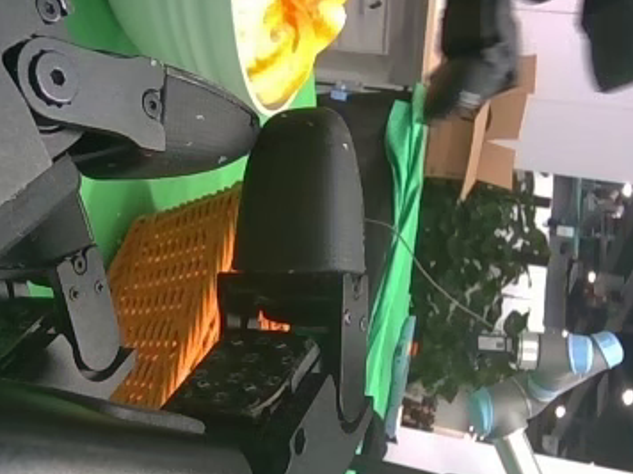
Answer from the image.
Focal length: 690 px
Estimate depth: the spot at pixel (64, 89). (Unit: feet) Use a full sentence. Relative to the camera, the spot at pixel (64, 89) sits at a depth of 0.4 feet.
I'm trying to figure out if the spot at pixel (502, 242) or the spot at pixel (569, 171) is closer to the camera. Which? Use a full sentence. Of the spot at pixel (502, 242) and the spot at pixel (569, 171), the lower depth value goes to the spot at pixel (569, 171).
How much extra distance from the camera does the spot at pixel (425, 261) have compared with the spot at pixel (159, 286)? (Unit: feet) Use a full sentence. Measured from the camera, the spot at pixel (425, 261) sits behind the spot at pixel (159, 286) by 14.1 feet.
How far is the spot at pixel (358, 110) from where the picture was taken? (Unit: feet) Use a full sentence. The range from the camera to the spot at pixel (358, 110) is 4.4 feet.
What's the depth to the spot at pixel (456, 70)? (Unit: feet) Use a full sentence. The spot at pixel (456, 70) appears at a camera distance of 1.0 feet.
